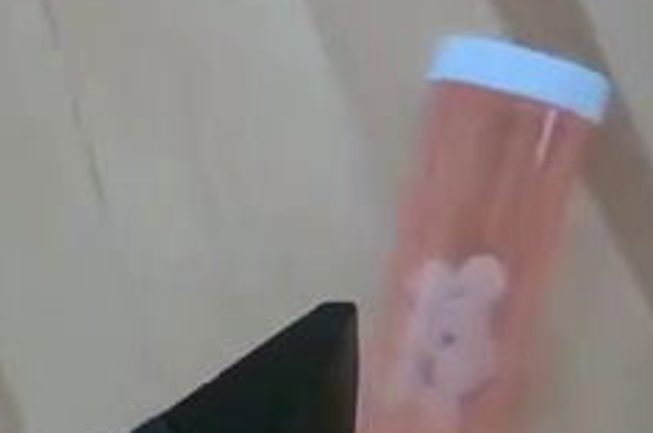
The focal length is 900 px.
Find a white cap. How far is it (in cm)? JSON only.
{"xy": [521, 81], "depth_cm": 14.2}
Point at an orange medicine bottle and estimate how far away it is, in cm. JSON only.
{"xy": [479, 276], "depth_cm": 14.6}
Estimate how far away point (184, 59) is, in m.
0.16
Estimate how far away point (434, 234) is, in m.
0.15
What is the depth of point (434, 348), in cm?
14.7
